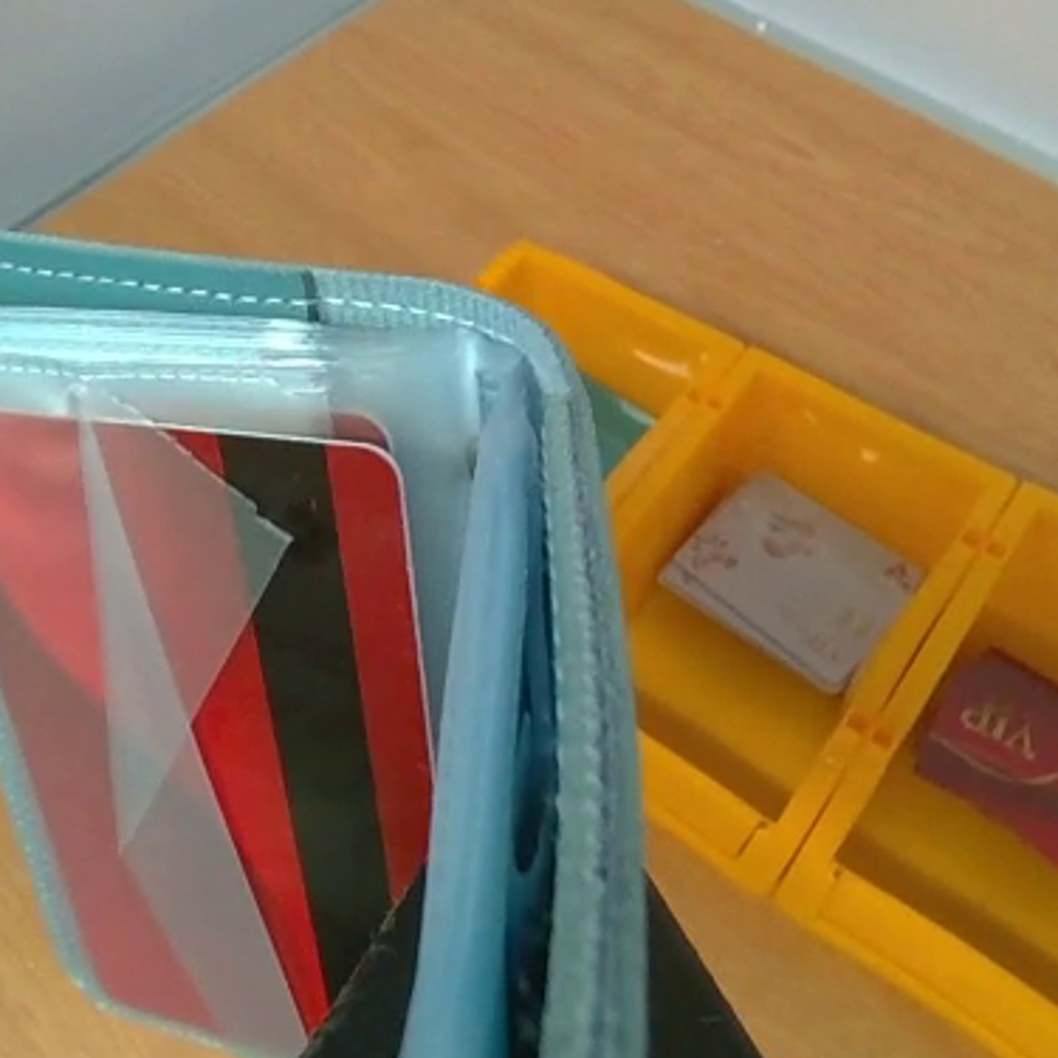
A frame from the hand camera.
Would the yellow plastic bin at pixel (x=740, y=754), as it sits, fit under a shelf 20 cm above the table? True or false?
true
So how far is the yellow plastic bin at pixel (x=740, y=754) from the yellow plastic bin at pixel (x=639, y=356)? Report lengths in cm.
17.9
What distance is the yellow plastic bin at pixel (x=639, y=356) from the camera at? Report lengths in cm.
49.8
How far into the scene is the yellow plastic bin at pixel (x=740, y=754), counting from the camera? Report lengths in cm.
44.7
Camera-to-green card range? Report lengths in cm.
51.6
